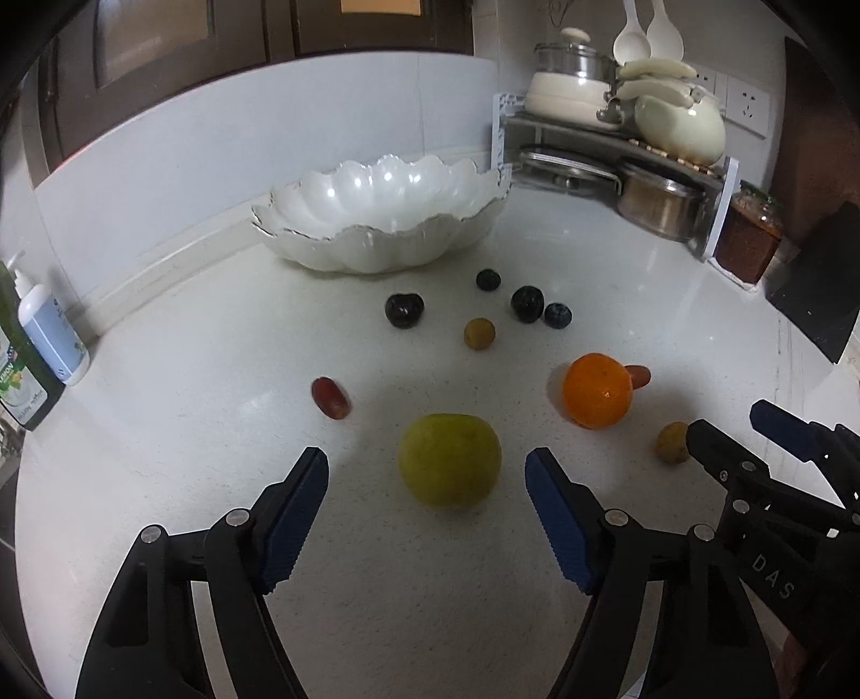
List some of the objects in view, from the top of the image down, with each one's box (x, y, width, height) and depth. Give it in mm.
1. white scalloped bowl: [252, 155, 259, 119], 406 mm
2. stainless steel pot: [618, 163, 86, 78], 352 mm
3. blueberry: [476, 268, 25, 23], 281 mm
4. blueberry: [511, 286, 33, 38], 244 mm
5. blueberry: [385, 293, 40, 36], 243 mm
6. blueberry: [543, 303, 29, 26], 243 mm
7. small yellow fruit: [464, 318, 32, 33], 227 mm
8. orange fruit: [563, 353, 71, 77], 169 mm
9. small yellow fruit: [399, 414, 102, 94], 134 mm
10. small yellow fruit: [655, 422, 35, 43], 154 mm

